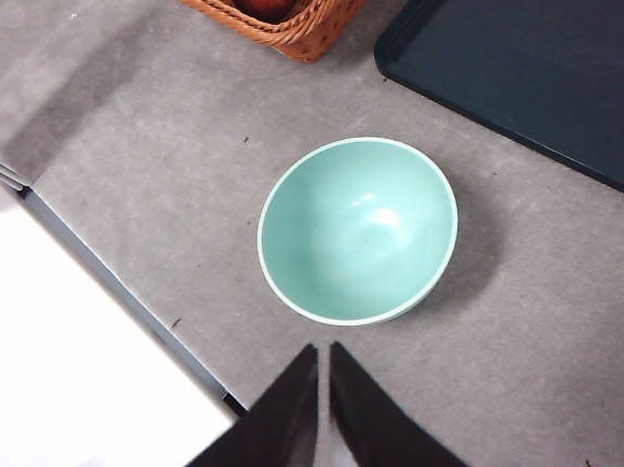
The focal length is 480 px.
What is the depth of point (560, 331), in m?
0.283
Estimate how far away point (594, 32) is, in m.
0.342
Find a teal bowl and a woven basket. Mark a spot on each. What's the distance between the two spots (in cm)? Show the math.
Teal bowl: at (357, 228), depth ~ 33.8 cm
Woven basket: at (320, 13), depth ~ 34.8 cm
Gap across the image ~ 15.6 cm
Depth gap = 34.8 - 33.8 = 1.0 cm
Total distance = sqrt(gap across the image**2 + depth gap**2) = sqrt(15.6**2 + 1.0**2) = 15.6 cm
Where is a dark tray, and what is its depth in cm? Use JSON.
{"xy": [551, 66], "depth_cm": 34.2}
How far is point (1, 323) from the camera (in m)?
0.406
